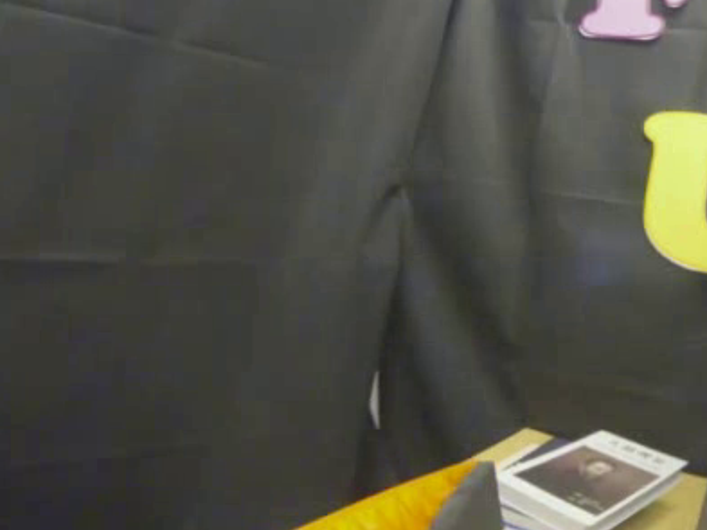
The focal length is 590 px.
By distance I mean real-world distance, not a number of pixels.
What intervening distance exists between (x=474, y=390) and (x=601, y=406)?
0.29 m

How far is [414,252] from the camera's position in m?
1.34

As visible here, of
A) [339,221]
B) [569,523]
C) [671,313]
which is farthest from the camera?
[339,221]

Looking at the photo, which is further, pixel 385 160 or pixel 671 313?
pixel 385 160

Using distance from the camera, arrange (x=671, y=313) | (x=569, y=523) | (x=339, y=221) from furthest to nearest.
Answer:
(x=339, y=221)
(x=671, y=313)
(x=569, y=523)

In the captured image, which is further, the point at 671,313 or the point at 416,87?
the point at 416,87

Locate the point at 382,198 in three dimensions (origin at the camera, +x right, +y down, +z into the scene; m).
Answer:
(0.066, -0.171, 1.332)

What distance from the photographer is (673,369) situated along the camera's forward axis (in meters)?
0.98

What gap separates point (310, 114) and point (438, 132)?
0.31 metres

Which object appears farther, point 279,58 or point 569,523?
point 279,58

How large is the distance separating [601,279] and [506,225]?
0.25 meters

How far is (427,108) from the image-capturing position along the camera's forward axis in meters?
1.31

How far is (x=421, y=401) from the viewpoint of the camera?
1379 mm

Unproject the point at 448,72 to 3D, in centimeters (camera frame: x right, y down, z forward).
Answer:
(20.0, -50.4, 127.1)

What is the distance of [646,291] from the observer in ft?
3.31

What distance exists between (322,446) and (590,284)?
748mm

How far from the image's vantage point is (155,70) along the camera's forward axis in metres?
1.00

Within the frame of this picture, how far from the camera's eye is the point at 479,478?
0.15m

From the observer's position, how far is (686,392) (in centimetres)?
96.3

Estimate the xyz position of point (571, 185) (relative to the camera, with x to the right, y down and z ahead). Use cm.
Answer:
(44.8, -18.6, 111.9)

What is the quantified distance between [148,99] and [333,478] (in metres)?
0.99

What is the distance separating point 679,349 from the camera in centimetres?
96.8

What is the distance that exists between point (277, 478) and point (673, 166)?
115.3 cm
